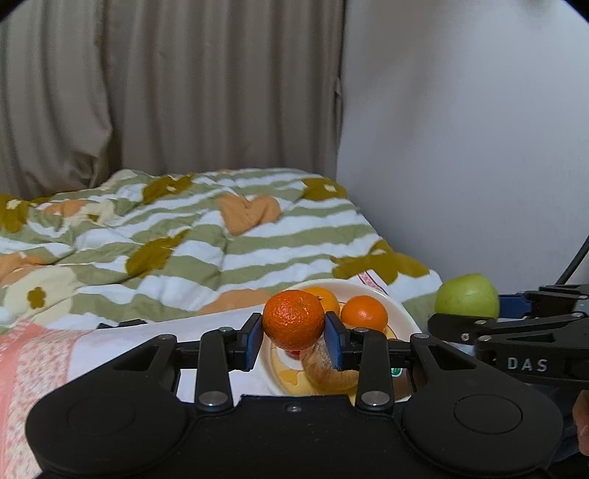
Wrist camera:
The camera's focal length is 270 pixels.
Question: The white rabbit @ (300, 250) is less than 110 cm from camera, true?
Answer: I can't see the white rabbit here.

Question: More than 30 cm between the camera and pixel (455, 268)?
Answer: yes

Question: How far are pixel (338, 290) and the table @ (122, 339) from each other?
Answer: 30.1 cm

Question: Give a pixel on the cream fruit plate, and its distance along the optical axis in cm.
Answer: (399, 317), 33.6 cm

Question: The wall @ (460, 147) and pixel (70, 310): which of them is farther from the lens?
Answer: the wall @ (460, 147)

